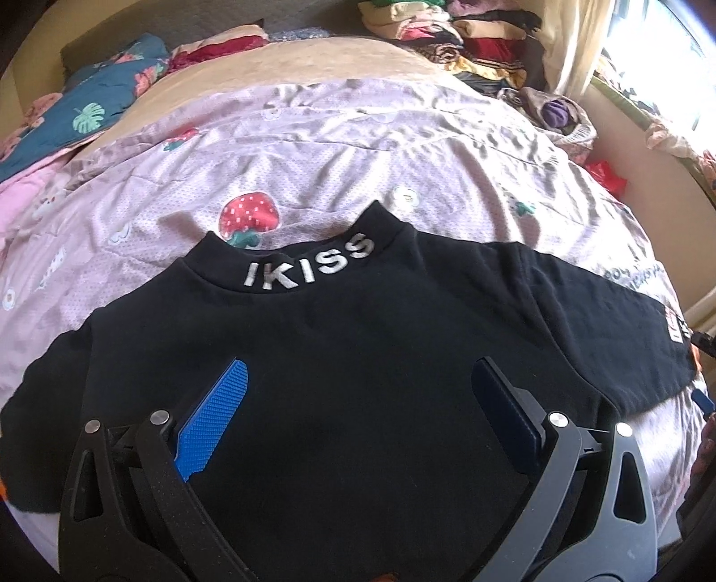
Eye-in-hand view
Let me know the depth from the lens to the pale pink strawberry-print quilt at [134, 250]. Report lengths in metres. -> 0.200 m
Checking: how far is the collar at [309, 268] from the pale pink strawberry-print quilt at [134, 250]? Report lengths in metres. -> 0.183 m
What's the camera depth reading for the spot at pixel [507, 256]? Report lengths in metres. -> 0.198 m
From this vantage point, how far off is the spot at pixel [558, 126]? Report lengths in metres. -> 0.879 m
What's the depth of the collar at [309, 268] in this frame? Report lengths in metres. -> 0.186 m
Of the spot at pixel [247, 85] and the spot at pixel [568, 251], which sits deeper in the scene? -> the spot at pixel [247, 85]
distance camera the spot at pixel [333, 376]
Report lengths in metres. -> 0.151 m
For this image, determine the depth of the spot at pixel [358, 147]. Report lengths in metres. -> 0.299 m
